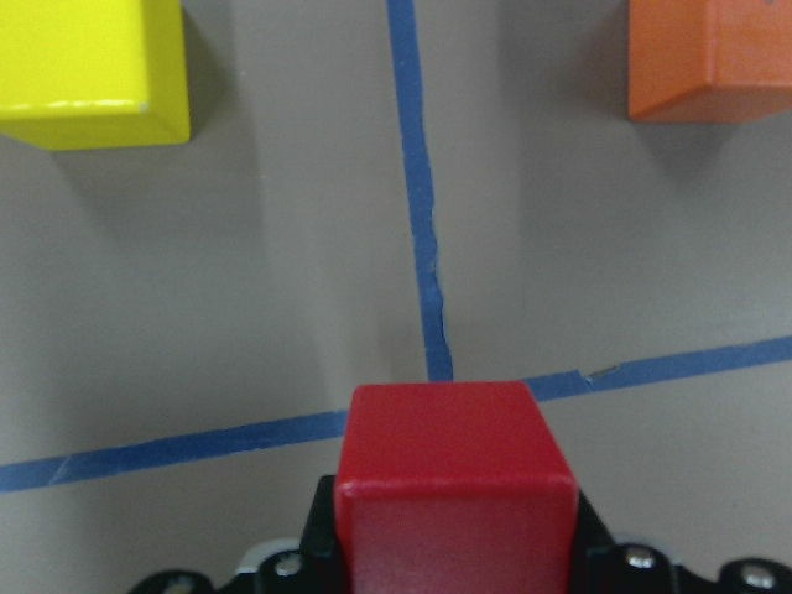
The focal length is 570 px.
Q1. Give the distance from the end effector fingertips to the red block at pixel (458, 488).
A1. 1.8 inches

